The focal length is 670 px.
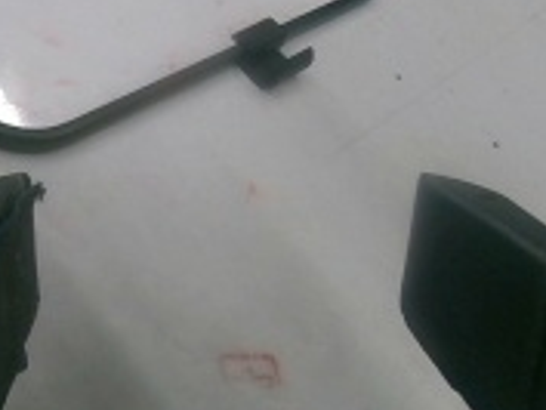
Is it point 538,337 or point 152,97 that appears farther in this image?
point 152,97

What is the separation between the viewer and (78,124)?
151 millimetres

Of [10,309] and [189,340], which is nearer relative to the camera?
[10,309]

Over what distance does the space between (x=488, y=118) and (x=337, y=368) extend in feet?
0.364

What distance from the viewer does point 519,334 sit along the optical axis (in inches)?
3.28

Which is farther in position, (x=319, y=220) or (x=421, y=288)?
(x=319, y=220)

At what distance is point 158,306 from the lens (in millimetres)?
143

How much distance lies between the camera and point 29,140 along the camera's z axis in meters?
0.145

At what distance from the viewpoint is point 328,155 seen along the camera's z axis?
0.188m

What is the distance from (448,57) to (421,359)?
11.3cm

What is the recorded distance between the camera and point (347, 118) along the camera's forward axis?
198 mm

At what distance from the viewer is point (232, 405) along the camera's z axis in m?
0.139

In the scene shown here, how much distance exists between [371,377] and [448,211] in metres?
0.073

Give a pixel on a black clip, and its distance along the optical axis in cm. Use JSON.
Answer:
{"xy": [273, 50], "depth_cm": 19.3}

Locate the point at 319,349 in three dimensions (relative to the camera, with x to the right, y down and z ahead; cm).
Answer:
(1.0, 3.3, 15.6)

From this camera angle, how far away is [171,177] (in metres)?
0.161

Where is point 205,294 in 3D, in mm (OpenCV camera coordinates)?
(-15, 20, 149)

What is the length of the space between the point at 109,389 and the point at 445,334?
67mm
